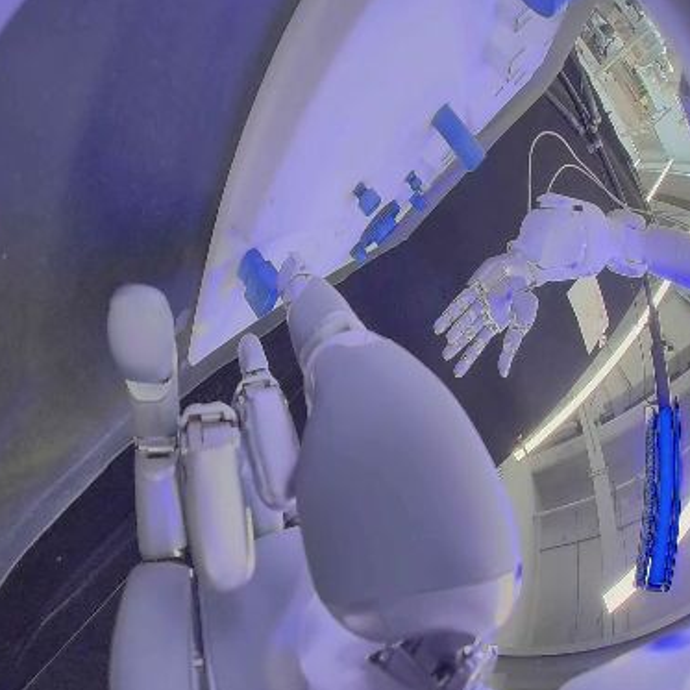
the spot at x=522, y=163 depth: 58.3 cm
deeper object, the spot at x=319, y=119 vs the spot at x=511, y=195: the spot at x=511, y=195
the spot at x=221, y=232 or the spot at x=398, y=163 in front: the spot at x=221, y=232
